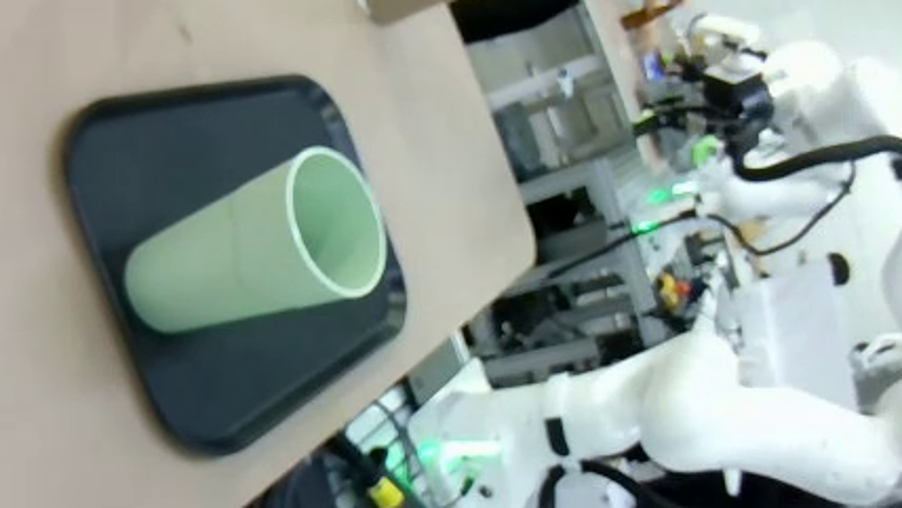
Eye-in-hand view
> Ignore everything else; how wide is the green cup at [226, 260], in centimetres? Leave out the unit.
7.2
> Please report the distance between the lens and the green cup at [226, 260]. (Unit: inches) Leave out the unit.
16.8
